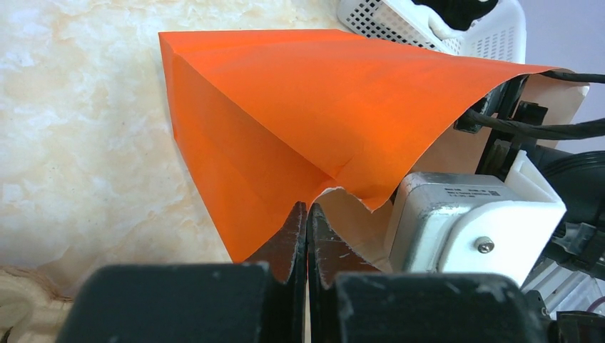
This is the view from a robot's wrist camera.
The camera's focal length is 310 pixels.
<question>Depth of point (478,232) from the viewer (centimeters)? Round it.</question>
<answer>10 cm</answer>
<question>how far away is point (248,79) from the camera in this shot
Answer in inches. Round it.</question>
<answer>8 in</answer>
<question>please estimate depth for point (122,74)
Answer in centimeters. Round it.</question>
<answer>33 cm</answer>
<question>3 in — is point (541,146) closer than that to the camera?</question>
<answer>no</answer>
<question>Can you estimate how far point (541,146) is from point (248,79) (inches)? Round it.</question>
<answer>7 in</answer>
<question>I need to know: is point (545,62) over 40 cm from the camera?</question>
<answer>yes</answer>
